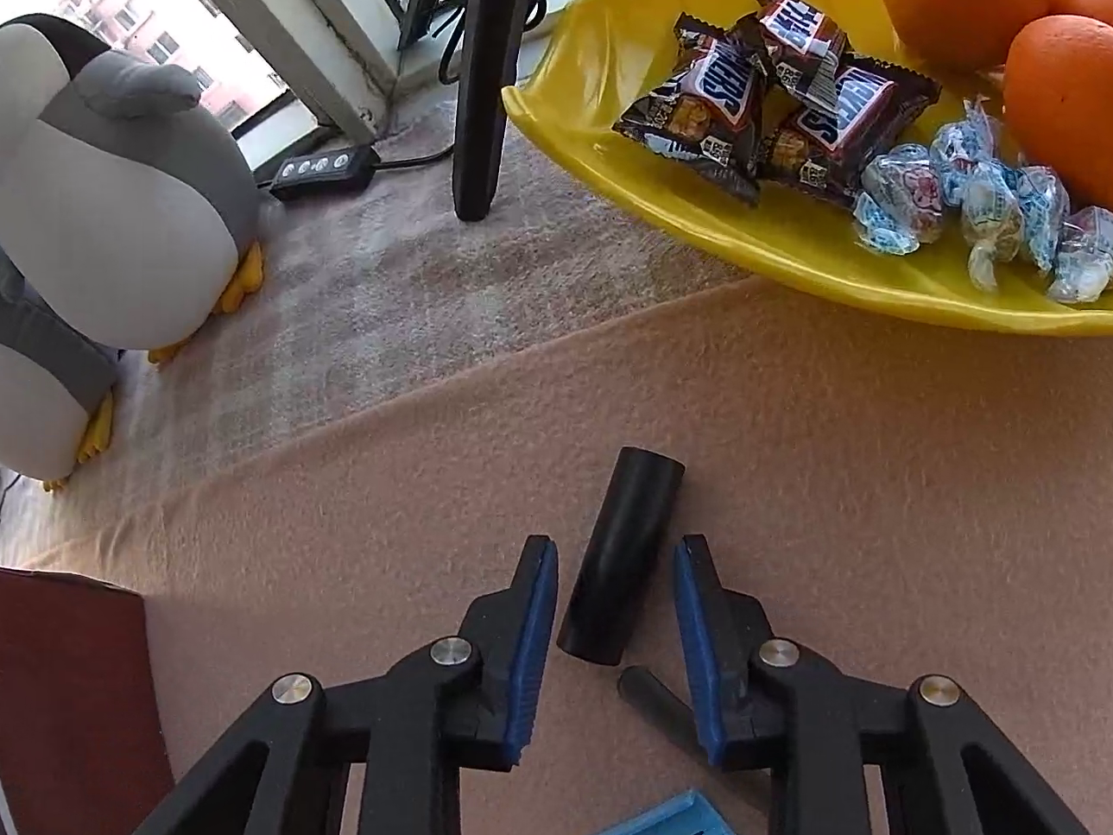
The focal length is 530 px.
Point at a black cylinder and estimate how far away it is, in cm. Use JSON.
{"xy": [633, 521], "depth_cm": 12.1}
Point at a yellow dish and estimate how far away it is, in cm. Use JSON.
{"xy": [613, 41], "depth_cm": 14.0}
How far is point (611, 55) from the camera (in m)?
0.140
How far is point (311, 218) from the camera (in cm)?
21.5
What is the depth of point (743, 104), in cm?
12.9
